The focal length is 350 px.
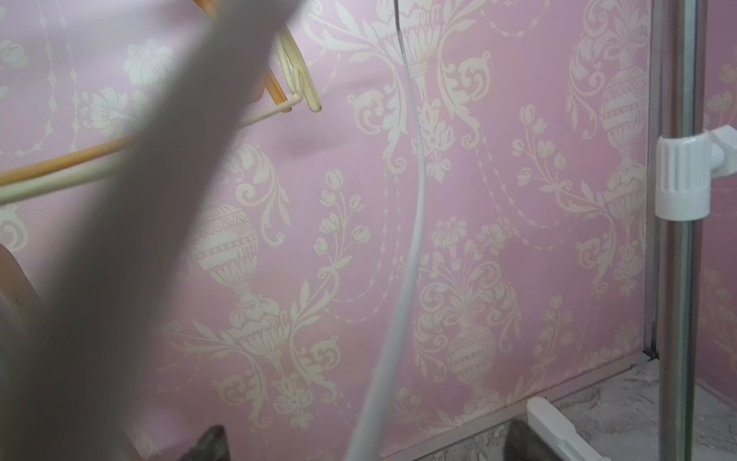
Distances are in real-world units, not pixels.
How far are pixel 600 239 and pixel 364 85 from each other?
16.16 inches

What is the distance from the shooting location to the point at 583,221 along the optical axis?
1.697 feet

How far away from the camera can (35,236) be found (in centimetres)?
39.0

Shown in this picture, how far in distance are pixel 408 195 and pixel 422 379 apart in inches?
10.72

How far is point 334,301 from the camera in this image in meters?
0.477

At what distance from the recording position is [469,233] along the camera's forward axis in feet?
1.597

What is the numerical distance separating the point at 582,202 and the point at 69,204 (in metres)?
0.648

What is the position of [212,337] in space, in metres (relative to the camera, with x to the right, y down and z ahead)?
(-0.204, 0.131, 0.458)

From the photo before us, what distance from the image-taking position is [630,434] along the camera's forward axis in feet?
1.568

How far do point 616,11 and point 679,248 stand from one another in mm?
351

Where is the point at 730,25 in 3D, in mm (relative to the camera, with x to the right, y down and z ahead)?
(411, -217, 405)

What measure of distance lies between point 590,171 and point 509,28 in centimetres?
21.8

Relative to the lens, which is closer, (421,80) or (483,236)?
(421,80)

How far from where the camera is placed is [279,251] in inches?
17.49

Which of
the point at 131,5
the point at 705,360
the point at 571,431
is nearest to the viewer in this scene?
the point at 131,5

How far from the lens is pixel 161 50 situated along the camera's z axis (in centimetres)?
36.5

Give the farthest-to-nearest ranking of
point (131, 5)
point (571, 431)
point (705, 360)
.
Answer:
point (705, 360) → point (571, 431) → point (131, 5)

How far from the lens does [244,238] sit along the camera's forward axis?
43.2 centimetres

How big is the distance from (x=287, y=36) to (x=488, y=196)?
0.306 meters

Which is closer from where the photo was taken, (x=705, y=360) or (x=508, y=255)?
(x=508, y=255)

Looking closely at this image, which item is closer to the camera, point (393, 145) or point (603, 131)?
point (393, 145)

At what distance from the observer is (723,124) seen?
43.8 cm

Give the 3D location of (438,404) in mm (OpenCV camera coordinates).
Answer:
(112, 261, 560)
